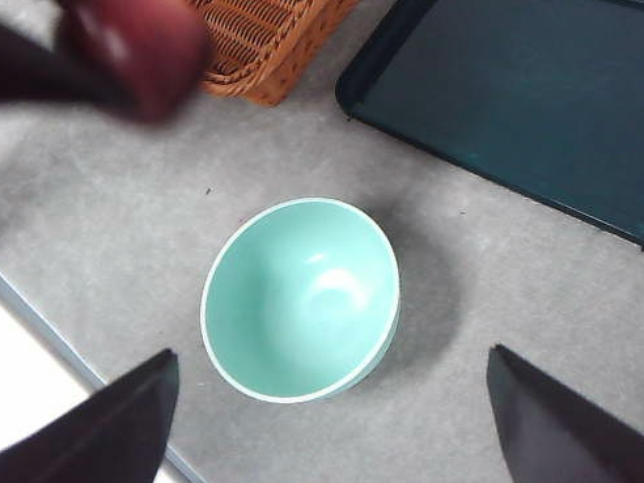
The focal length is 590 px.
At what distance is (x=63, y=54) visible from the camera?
0.185 meters

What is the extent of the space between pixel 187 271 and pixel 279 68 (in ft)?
0.542

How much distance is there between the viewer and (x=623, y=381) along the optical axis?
0.305 meters

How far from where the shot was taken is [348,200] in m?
0.410

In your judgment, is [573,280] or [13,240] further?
[13,240]

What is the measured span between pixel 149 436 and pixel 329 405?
260 millimetres

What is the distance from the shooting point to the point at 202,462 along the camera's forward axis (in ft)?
1.215

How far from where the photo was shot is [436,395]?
33.6cm

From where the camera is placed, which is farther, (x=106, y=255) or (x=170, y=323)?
(x=106, y=255)

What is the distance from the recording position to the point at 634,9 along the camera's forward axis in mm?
386

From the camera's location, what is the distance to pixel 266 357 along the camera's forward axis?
1.163 feet

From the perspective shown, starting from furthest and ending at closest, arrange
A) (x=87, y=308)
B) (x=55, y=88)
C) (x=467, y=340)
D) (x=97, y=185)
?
(x=97, y=185) → (x=87, y=308) → (x=467, y=340) → (x=55, y=88)

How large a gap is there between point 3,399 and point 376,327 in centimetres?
28.9

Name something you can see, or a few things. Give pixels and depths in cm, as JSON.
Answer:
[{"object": "dark flat tray", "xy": [551, 96], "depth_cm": 38.1}]

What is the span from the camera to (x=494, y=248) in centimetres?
35.8

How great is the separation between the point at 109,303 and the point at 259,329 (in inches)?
5.62

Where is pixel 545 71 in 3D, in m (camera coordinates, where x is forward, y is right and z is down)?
(0.391, 0.149, -0.114)

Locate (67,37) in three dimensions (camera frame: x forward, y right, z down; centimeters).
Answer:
(18.6, -8.0, -6.4)
